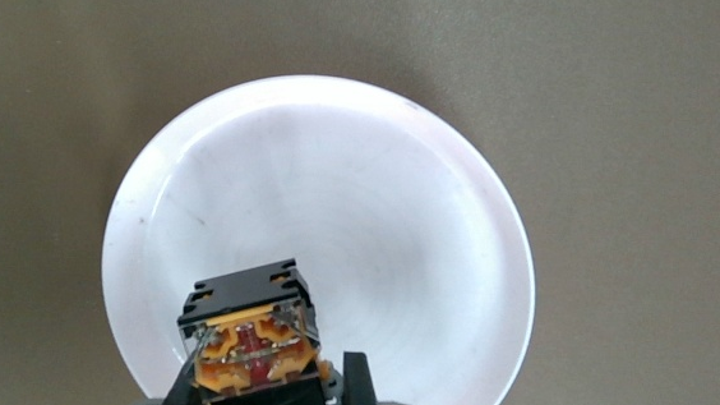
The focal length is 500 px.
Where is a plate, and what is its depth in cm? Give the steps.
Location: (335, 174)
Opposite edges: (109, 219), (533, 275)
Size in the image = sqrt((533 - 109)**2 + (275 - 219)**2) = 428 px
Physical size ~ 18.0 cm
Distance = focal length * physical size / size in the image = 500 * 18.0 / 428 = 21.0 cm
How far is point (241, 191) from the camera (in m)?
0.22
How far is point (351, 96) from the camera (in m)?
0.20
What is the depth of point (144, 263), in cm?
23.1
